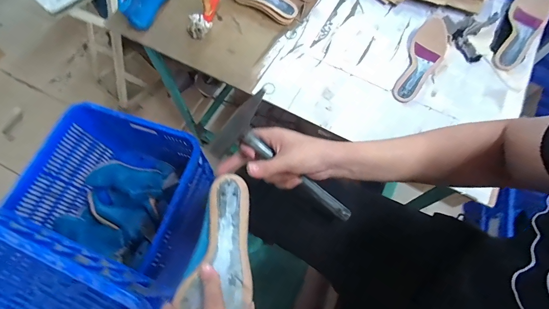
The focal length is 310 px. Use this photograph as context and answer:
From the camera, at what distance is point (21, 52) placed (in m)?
1.992

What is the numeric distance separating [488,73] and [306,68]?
44.6cm

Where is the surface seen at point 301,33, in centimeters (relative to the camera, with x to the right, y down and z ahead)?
(6.8, -31.1, 78.3)

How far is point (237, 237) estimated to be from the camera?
0.368m

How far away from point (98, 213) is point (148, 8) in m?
0.676

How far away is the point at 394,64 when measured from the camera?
0.745m

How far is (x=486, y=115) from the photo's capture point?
0.694 m

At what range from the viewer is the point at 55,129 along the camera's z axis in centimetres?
91.6

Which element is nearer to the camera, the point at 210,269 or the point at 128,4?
the point at 210,269

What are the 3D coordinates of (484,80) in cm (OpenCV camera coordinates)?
(50.7, -17.9, 73.6)

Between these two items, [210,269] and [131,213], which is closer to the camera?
[210,269]

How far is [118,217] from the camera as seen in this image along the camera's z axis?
3.375ft

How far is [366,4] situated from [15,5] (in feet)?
7.609

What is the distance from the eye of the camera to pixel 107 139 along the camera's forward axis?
1035mm

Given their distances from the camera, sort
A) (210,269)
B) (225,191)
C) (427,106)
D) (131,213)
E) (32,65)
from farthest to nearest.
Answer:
(32,65) > (131,213) > (427,106) > (225,191) > (210,269)

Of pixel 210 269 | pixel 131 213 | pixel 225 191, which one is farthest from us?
pixel 131 213

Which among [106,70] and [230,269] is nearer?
[230,269]

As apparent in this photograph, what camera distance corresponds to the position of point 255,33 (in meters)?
0.789

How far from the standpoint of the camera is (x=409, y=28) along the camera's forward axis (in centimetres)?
80.0

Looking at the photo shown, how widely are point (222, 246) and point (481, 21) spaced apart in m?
0.858

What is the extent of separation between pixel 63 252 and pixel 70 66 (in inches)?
61.48

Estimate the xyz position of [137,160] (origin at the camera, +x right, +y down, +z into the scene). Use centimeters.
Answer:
(-50.8, 2.1, 112.8)

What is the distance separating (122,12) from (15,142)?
1368 mm
